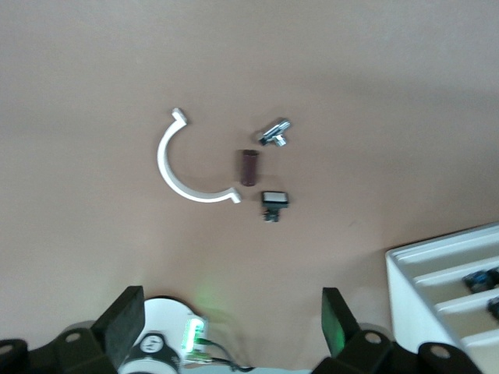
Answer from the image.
With depth held fixed, what translation aligns the gripper with the white C-shaped clip? 0.13 m to the left and 0.03 m up, roughly.
How far is the white C-shaped clip beyond where the jaws currently end, along the gripper axis? I'd say 0.40 m.
